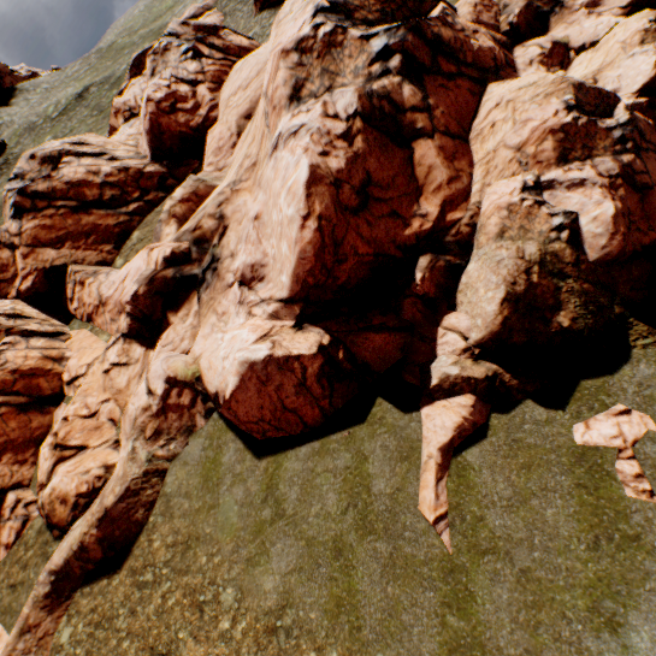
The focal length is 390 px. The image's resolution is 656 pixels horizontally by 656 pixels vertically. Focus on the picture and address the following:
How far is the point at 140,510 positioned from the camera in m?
15.0

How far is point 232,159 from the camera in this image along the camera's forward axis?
2637 centimetres

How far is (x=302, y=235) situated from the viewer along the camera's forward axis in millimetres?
12043

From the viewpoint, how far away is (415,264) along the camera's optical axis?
12525 mm

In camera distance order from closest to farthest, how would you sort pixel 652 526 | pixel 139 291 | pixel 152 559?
pixel 652 526 < pixel 152 559 < pixel 139 291

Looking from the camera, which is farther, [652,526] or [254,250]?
[254,250]

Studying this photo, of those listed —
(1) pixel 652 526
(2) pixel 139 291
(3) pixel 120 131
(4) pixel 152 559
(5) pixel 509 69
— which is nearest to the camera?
(1) pixel 652 526

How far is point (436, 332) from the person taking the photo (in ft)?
39.5

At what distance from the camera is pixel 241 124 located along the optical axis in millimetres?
26950

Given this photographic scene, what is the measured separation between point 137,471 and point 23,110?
76.5 metres

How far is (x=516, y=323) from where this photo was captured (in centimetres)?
1005

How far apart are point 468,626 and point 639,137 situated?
13.6m

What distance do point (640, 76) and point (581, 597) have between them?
15604mm

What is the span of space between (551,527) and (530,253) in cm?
697

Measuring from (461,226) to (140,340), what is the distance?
17030 mm

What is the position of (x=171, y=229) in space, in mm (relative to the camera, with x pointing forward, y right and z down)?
(22356, -8828, -5556)

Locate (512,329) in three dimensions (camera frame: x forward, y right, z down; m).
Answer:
(10.07, 4.90, 0.04)

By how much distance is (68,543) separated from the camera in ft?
50.2

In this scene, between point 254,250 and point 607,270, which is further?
point 254,250

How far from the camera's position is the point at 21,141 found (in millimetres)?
59782

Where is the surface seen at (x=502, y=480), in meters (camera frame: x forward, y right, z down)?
(9.64, 4.51, 3.94)

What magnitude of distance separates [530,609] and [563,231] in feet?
30.5

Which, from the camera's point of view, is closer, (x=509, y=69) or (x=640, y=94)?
(x=640, y=94)
